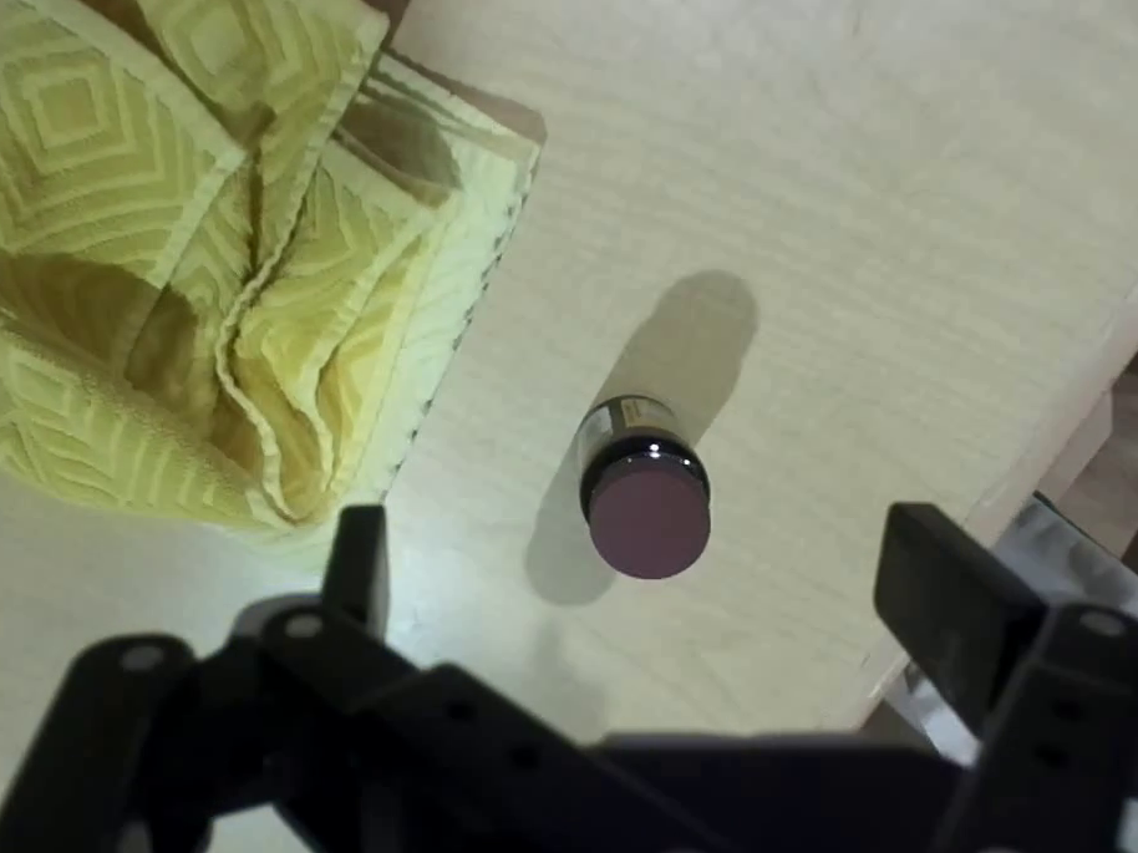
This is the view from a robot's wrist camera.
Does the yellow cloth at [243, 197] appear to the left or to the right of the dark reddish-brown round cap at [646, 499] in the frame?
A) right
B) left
B)
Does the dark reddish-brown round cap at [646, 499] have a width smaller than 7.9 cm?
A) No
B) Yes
B)
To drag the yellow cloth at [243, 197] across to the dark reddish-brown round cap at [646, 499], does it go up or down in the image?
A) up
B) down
B)
